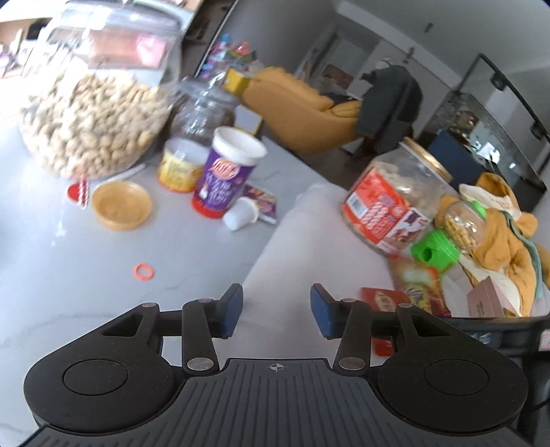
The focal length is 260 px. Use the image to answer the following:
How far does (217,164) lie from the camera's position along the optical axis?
13.44 inches

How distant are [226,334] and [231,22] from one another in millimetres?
3073

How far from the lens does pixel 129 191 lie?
1.039 feet

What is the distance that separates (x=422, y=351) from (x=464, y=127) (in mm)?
1855

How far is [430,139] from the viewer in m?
1.343

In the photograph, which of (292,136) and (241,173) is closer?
(241,173)

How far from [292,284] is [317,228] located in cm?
10.1

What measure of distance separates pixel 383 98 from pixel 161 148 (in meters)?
1.151

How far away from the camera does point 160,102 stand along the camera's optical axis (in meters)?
0.365

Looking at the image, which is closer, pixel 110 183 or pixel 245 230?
pixel 110 183

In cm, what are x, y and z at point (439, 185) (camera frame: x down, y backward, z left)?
(-5.5, -28.4, -21.3)

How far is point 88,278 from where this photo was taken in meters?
0.217

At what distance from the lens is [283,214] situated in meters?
0.510

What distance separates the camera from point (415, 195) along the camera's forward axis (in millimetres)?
279

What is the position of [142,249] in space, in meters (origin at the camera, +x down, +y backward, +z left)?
(0.027, -0.284, 0.163)

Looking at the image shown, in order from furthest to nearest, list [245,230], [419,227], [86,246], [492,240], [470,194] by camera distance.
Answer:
[470,194]
[492,240]
[245,230]
[419,227]
[86,246]

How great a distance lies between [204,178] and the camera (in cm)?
36.5

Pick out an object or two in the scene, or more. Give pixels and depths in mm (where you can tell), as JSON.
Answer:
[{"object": "peanut jar", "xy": [93, 114], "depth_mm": 279}, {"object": "yellow lid", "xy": [122, 205], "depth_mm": 300}, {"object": "pink box", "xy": [488, 303], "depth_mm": 323}, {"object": "purple cup", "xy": [226, 172], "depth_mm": 345}, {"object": "orange ring", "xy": [145, 272]}]
